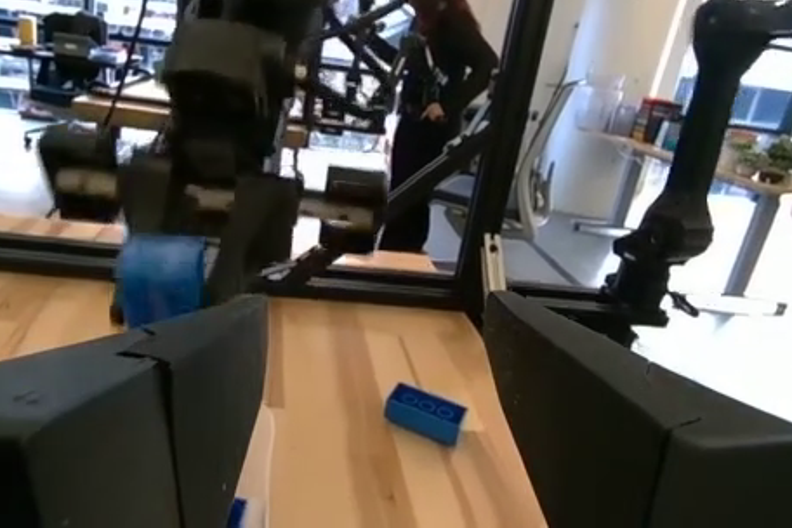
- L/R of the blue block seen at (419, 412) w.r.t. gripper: right
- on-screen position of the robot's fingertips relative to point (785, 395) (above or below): above
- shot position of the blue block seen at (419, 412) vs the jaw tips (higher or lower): lower
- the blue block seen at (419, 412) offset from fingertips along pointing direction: 30 cm
